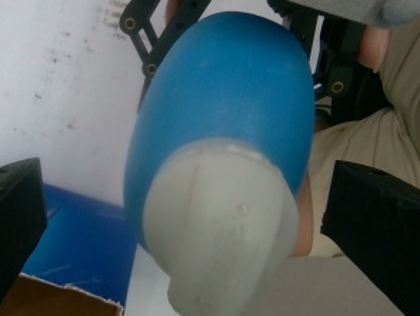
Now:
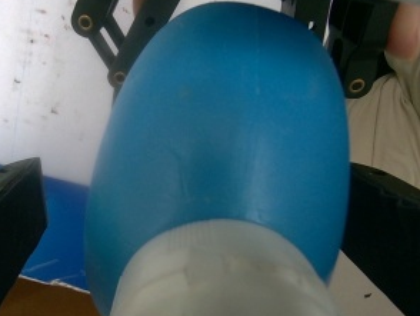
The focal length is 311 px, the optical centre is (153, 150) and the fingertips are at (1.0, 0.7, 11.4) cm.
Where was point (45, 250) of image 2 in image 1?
[58, 256]
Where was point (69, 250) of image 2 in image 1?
[81, 258]
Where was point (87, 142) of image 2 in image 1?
[100, 157]
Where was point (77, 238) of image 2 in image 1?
[88, 247]
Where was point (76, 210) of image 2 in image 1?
[86, 221]
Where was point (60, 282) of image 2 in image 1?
[73, 286]
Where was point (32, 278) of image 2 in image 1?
[47, 281]
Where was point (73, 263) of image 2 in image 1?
[85, 270]
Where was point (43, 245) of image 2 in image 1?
[56, 251]
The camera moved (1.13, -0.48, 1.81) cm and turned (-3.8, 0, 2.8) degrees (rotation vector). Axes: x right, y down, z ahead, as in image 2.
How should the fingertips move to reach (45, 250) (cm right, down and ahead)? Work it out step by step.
In image 1: (58, 256)
Lens distortion: small
With the camera's turn undone = (58, 256) rotated by (3.8, 0, -2.8) degrees = (65, 238)
Parallax in x = 65 − 45 = 20 px
Pixels from centre = 65 − 153 = -88 px
Depth = (focal length × move right − pixels from centre × move ahead) ÷ parallax = (311 × 1.13 − (-88) × 1.81) ÷ 20 = (351.43 − (-159.28)) ÷ 20 = 510.71 ÷ 20 = 25.5 cm
Right of the camera = (x − centre x) × depth ÷ focal length = (45 − 153) × 25.5 ÷ 311 = -8.9 cm
Down from the camera = (y − centre y) × depth ÷ focal length = (250 − 150) × 25.5 ÷ 311 = 8.2 cm
Offset = (right, down, depth) − fingertips = (-8.9, 8.2, 25.5) − (1.0, 0.7, 11.4) = (-9.9, 7.5, 14.1) cm
Between the fingers? no
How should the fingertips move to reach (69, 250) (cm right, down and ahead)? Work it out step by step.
In image 1: (81, 258)
Lens distortion: small
With the camera's turn undone = (81, 258) rotated by (3.8, 0, -2.8) degrees = (87, 239)
Parallax in x = 87 − 69 = 18 px
Pixels from centre = 87 − 153 = -66 px
Depth = (focal length × move right − pixels from centre × move ahead) ÷ parallax = (311 × 1.13 − (-66) × 1.81) ÷ 18 = (351.43 − (-119.46)) ÷ 18 = 470.89 ÷ 18 = 26.2 cm
Right of the camera = (x − centre x) × depth ÷ focal length = (69 − 153) × 26.2 ÷ 311 = -7.1 cm
Down from the camera = (y − centre y) × depth ÷ focal length = (250 − 150) × 26.2 ÷ 311 = 8.4 cm
Offset = (right, down, depth) − fingertips = (-7.1, 8.4, 26.2) − (1.0, 0.7, 11.4) = (-8.1, 7.7, 14.8) cm
Between the fingers? no
